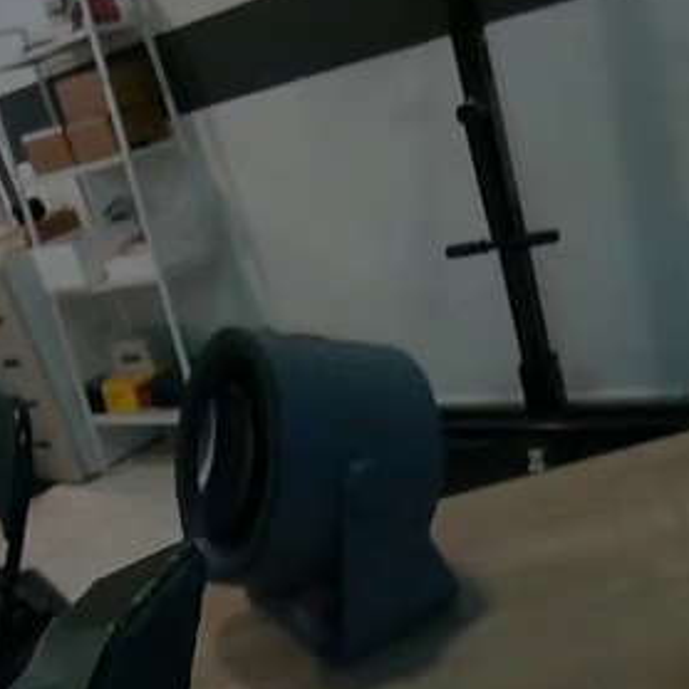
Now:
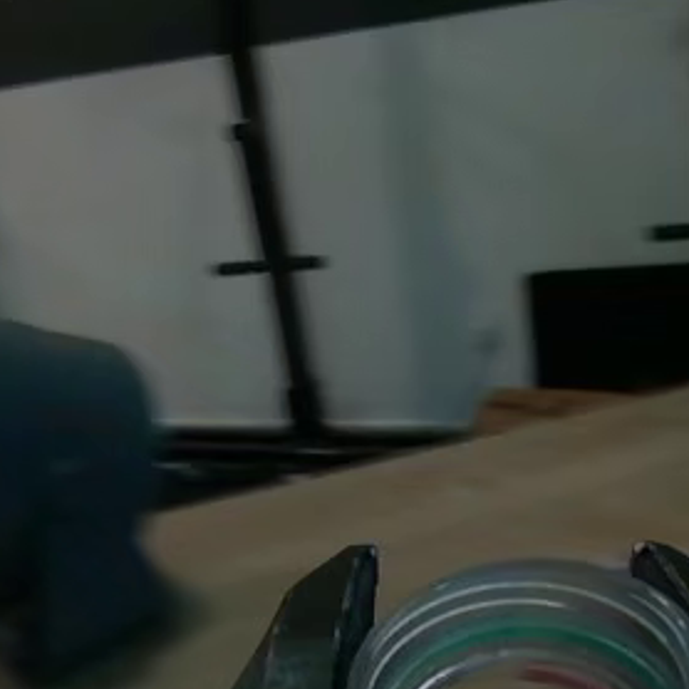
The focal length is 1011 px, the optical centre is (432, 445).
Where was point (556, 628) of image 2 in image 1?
moved
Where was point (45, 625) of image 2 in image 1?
[346, 612]
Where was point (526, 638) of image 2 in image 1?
moved
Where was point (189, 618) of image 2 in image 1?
[471, 604]
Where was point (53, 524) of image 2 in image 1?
[350, 518]
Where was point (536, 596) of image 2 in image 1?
moved
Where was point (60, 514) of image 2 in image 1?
[356, 509]
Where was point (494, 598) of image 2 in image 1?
moved
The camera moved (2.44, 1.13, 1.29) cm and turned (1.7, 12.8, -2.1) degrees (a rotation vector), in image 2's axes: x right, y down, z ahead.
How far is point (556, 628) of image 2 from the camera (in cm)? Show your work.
Match in image 1: it moved, so can't triangulate
Depth by eye: about 8.5 cm
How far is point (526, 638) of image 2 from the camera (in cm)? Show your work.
Match in image 1: it moved, so can't triangulate
Depth by eye: about 8.6 cm
